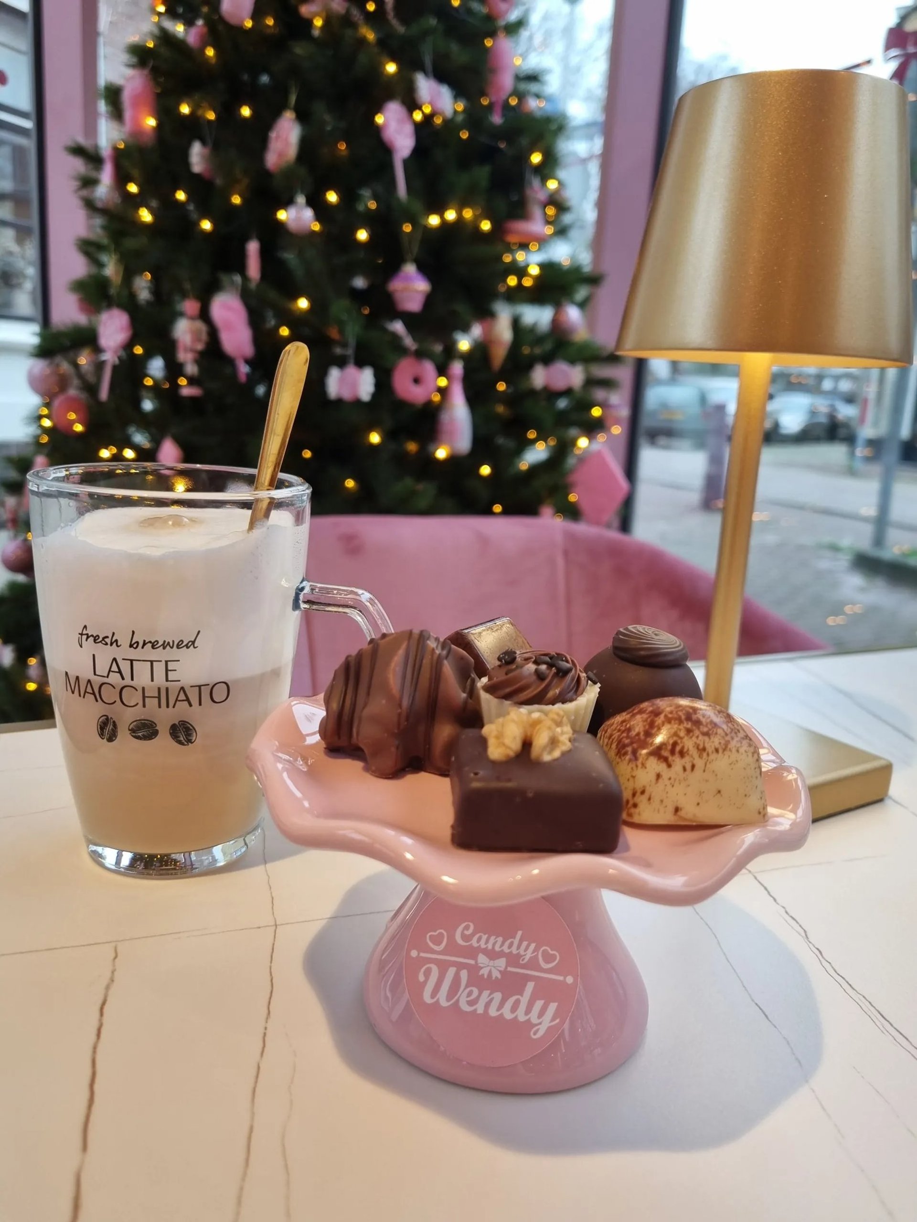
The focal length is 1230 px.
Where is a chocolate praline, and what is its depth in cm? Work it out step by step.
Position in the image: (640, 671)
Endpoints: (596, 700), (686, 649)
Apparent span = sqrt((686 - 596)^2 + (700 - 649)^2) = 103 px
Physical span ≈ 3.0 cm
Depth = focal length * physical span / apparent span = 1230 * 3.0 / 103 = 35.8 cm
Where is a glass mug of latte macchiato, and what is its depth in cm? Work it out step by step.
Position in the image: (171, 647)
Endpoints: (164, 874), (175, 467)
Apparent span = sqrt((175 - 164)^2 + (874 - 467)^2) = 407 px
Physical span ≈ 12.2 cm
Depth = focal length * physical span / apparent span = 1230 * 12.2 / 407 = 36.9 cm
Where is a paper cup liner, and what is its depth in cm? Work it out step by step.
Position in the image: (570, 708)
Endpoints: (481, 706), (593, 708)
Apparent span = sqrt((593 - 481)^2 + (708 - 706)^2) = 112 px
Physical span ≈ 3.0 cm
Depth = focal length * physical span / apparent span = 1230 * 3.0 / 112 = 32.9 cm
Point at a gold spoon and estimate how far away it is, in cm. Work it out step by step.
Position in the image: (278, 424)
Endpoints: (251, 529), (297, 341)
Apparent span = sqrt((297 - 251)^2 + (529 - 341)^2) = 194 px
Physical span ≈ 6.0 cm
Depth = focal length * physical span / apparent span = 1230 * 6.0 / 194 = 38.0 cm
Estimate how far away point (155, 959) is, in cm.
35.5
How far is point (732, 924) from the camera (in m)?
0.391
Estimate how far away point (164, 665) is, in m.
0.361
